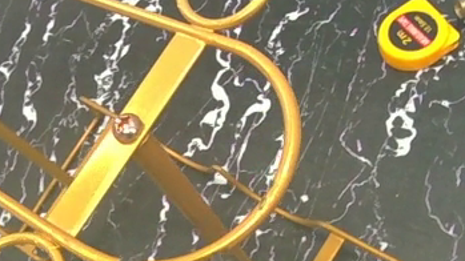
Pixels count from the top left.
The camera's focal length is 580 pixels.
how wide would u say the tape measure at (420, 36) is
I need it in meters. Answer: 0.059
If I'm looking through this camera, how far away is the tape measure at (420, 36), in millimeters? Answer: 487
